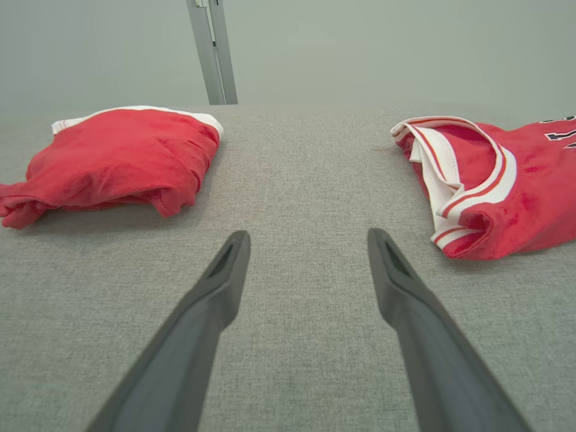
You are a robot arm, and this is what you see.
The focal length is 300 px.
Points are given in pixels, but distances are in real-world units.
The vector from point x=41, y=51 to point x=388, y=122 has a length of 84.2 cm.
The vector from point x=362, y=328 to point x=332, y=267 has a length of 4.4 cm.
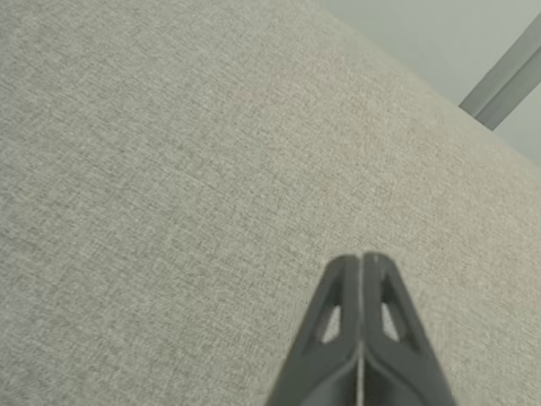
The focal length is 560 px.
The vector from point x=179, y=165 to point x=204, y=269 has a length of 5.0 cm.
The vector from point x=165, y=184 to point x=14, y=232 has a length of 5.8 cm.
